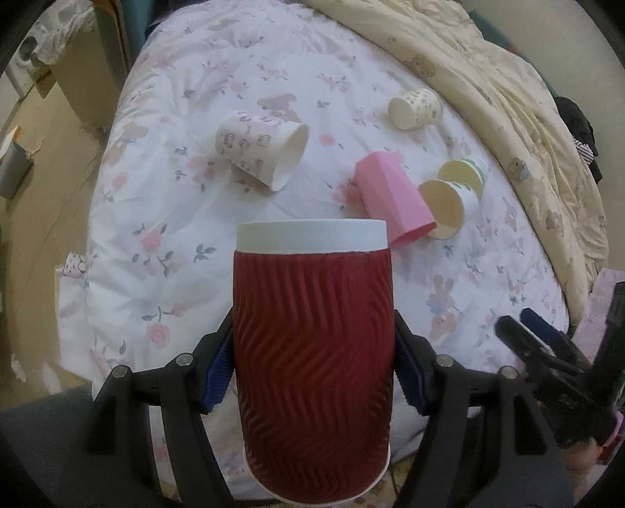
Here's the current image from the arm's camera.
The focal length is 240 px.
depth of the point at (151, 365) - 15.1 cm
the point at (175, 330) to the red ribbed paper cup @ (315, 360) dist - 16.1 cm
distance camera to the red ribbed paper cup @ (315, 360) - 7.1 cm
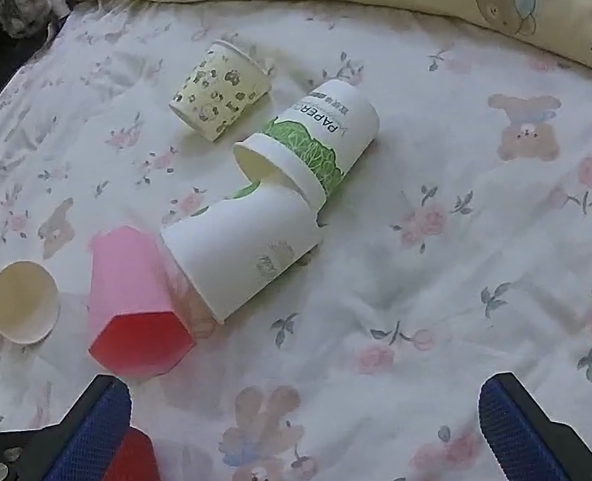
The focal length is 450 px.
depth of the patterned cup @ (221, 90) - 36.2 cm
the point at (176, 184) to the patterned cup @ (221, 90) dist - 9.0 cm
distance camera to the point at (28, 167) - 49.9 cm
